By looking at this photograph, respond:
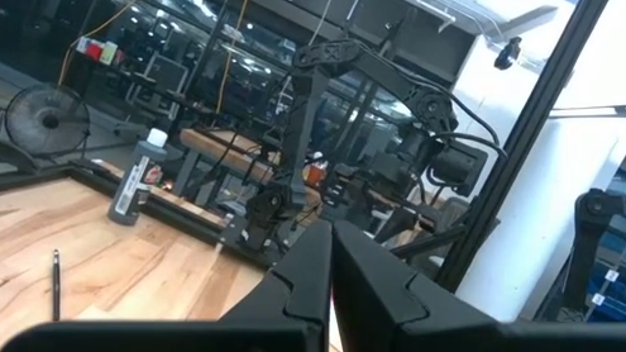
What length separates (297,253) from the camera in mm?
83

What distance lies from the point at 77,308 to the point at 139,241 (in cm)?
22.0

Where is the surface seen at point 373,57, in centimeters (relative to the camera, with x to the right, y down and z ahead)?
(10.6, -20.8, 72.0)

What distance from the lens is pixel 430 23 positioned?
4.274 meters

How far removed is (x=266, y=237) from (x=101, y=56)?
12.445ft

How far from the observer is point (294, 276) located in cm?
7.2

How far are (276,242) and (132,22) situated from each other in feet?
13.548

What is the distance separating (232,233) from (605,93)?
372.3cm

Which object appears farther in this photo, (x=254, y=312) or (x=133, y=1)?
(x=133, y=1)

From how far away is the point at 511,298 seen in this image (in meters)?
3.726

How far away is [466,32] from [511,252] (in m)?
2.246

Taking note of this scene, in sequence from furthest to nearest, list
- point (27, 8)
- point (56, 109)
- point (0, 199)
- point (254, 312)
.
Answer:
point (27, 8) > point (56, 109) > point (0, 199) > point (254, 312)

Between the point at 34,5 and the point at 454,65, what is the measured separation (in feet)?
14.151

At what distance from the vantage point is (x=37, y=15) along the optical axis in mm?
3960

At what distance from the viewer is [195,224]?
78.9 centimetres

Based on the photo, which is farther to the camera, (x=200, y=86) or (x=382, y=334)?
(x=200, y=86)

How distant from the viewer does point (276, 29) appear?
13.954 feet

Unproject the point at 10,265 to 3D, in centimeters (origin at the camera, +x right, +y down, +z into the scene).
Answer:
(-32.9, 9.7, 43.2)

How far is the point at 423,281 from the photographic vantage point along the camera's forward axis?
2.85 inches

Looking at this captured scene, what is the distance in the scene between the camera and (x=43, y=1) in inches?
155.83

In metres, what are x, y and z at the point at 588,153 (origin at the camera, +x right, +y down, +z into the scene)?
(2.385, -0.193, 3.593)

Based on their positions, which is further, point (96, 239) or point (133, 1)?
point (133, 1)

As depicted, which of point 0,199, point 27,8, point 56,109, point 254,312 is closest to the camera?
point 254,312
